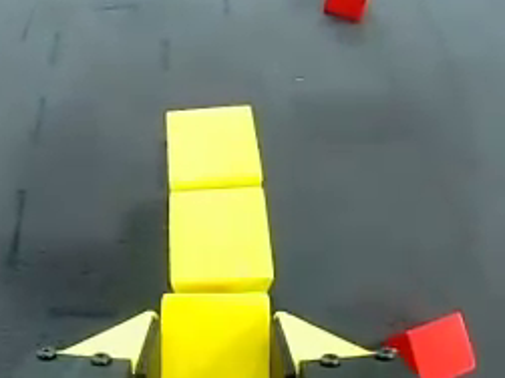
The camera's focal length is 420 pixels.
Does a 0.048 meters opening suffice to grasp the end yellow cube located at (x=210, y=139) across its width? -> yes
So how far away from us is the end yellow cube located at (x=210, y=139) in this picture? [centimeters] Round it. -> approx. 14 centimeters
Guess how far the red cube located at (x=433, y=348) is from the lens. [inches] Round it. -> approx. 6 inches
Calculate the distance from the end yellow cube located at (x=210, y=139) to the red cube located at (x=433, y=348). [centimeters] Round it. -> approx. 14 centimeters
